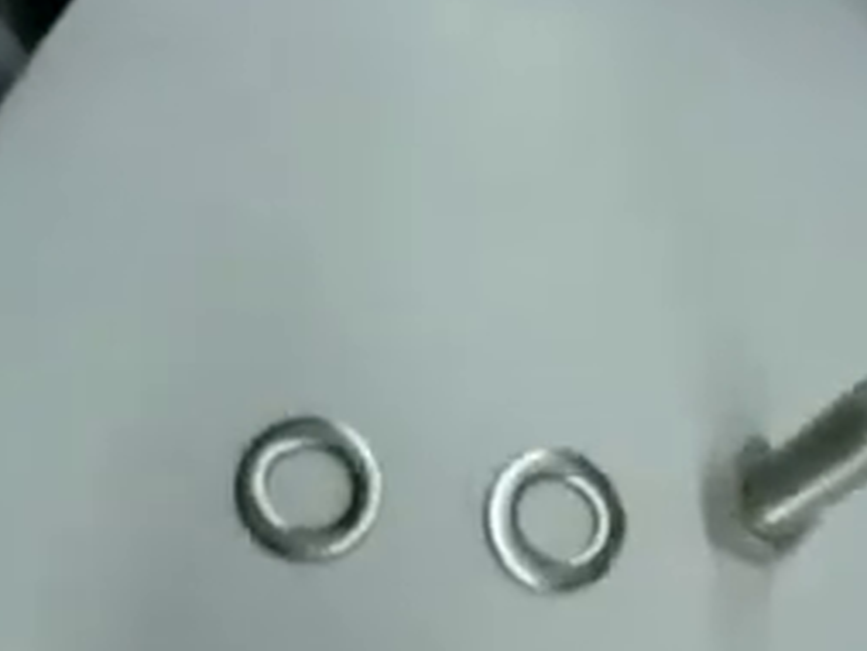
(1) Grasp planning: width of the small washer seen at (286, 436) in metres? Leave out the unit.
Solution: 0.034
